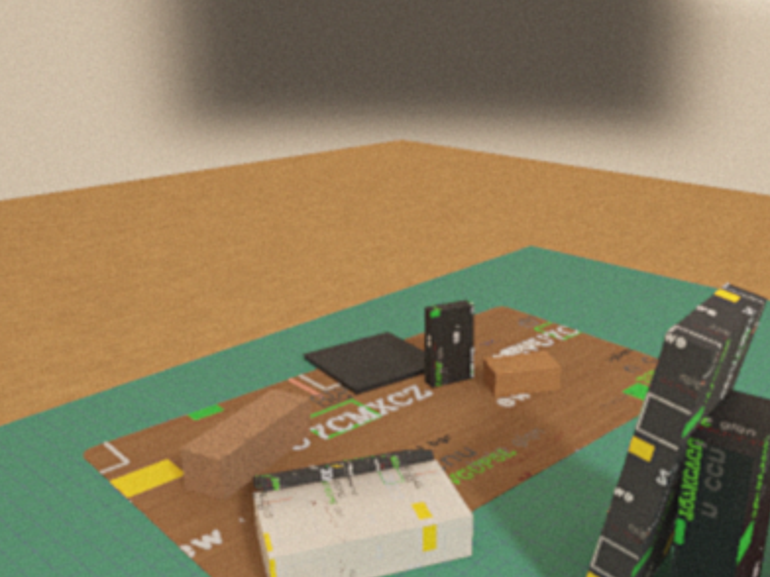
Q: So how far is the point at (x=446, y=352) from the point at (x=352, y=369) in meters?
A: 0.10 m
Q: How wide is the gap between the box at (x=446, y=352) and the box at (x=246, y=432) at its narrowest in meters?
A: 0.13 m
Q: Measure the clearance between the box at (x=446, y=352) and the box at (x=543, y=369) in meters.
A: 0.01 m
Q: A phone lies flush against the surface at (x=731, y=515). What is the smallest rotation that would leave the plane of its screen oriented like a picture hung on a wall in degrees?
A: 0 deg
